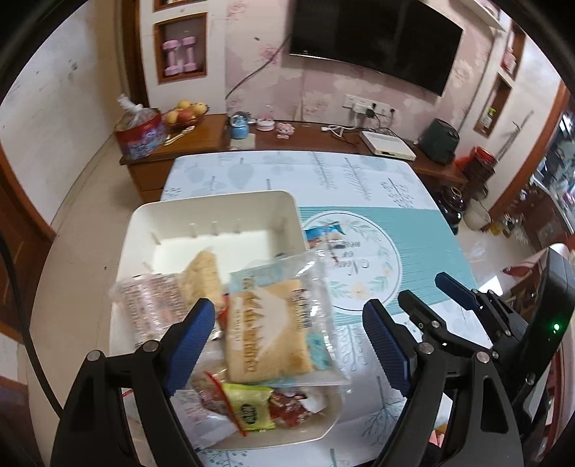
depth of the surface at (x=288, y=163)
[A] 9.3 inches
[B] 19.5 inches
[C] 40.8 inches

[B] 19.5 inches

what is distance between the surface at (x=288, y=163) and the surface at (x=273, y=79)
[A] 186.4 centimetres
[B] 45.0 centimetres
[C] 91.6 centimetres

[C] 91.6 centimetres

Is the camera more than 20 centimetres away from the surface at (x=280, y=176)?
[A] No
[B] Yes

[B] Yes

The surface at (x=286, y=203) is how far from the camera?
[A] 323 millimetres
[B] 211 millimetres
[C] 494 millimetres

[A] 323 millimetres

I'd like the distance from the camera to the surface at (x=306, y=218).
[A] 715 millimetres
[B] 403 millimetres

[B] 403 millimetres

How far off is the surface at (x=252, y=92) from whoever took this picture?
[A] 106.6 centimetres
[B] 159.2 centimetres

[A] 106.6 centimetres

